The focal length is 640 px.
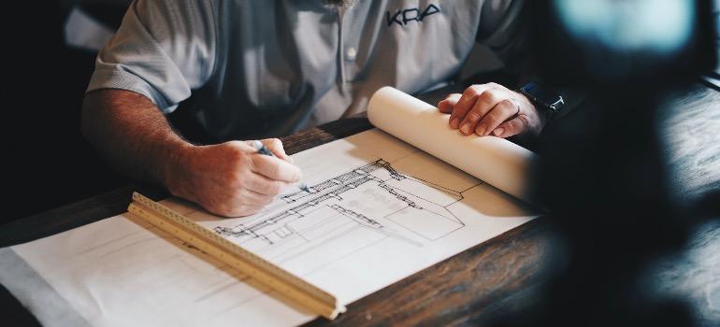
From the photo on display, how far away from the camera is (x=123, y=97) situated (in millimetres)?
1199

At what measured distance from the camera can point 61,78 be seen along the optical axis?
1.72 m

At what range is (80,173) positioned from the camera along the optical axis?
1820 mm

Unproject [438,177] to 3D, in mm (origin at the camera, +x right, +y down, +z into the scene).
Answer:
(131, 23, 1072)

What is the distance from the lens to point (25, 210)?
5.76 ft

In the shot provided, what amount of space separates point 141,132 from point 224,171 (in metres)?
0.25

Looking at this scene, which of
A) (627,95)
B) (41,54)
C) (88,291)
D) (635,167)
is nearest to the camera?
(88,291)

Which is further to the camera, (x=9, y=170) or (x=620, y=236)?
(x=9, y=170)

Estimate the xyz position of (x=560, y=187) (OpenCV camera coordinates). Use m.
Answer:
(0.31, 0.04, 0.99)

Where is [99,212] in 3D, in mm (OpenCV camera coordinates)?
(-392, 74, 960)

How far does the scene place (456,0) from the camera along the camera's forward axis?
1.55 metres

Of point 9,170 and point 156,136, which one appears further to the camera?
point 9,170

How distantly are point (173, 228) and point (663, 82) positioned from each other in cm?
102

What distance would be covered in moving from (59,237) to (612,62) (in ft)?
3.96

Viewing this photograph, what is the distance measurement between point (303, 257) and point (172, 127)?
49cm

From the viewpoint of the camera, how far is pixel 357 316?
29.3 inches

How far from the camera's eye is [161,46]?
125 cm

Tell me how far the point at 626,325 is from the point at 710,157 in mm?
479

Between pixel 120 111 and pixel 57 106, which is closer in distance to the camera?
pixel 120 111

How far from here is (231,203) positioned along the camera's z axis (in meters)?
0.94

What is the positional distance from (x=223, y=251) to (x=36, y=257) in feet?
0.82

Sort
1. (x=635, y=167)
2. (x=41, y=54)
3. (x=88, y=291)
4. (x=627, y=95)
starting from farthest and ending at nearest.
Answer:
(x=41, y=54) → (x=627, y=95) → (x=635, y=167) → (x=88, y=291)

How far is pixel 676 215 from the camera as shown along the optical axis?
0.93 metres
